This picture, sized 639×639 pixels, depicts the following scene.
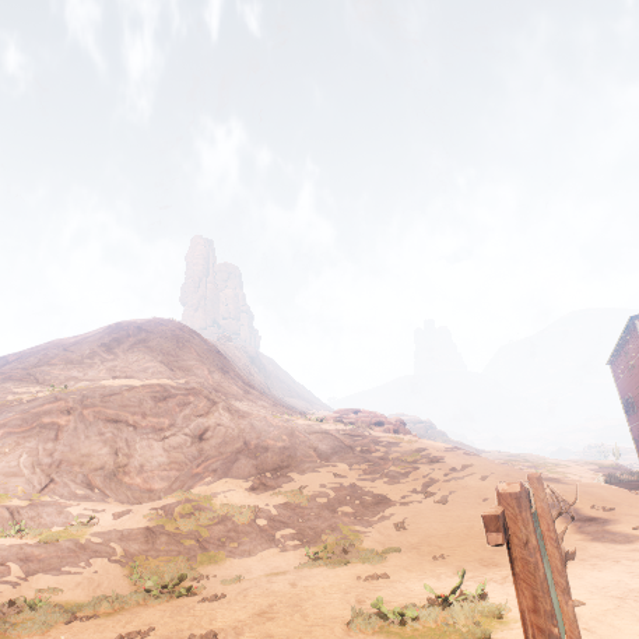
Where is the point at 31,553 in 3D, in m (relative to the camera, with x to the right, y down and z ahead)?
(-9.39, 7.67, 13.49)

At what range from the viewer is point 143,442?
24.2 meters

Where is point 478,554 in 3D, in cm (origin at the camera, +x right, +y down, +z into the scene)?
(469, 704, 1298)

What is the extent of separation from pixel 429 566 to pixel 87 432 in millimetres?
19149

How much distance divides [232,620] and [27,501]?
13.7 metres

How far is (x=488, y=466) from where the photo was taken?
23045 mm

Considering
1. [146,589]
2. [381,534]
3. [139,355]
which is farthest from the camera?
[139,355]

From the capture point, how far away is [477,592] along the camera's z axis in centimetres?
811

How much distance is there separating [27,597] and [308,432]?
17.9m

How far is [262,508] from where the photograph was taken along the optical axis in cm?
1801

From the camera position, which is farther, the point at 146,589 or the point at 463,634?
the point at 146,589

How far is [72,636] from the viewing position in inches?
328

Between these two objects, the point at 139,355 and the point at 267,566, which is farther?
the point at 139,355

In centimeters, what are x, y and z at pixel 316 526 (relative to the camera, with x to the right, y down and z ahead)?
(-14, 830, 1710)

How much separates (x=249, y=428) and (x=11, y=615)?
680 inches

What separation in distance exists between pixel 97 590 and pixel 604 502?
17.9 m

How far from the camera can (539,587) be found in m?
2.03

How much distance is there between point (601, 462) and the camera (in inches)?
2601

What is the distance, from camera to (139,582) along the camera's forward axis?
12.6 m

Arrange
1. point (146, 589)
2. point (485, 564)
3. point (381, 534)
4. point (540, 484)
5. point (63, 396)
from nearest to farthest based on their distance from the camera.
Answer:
point (540, 484), point (146, 589), point (485, 564), point (381, 534), point (63, 396)

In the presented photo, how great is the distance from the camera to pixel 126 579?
12.8 meters

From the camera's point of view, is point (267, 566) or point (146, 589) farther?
point (267, 566)

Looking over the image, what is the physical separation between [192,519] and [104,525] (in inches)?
134
